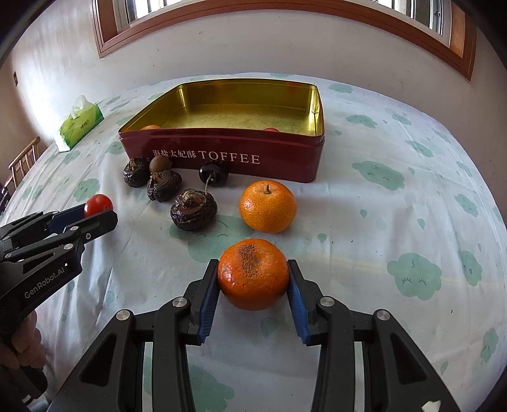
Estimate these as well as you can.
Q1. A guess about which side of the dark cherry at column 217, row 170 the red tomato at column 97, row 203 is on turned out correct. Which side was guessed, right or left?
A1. left

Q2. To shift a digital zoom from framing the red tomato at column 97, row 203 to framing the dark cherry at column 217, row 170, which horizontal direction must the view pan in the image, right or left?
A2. right

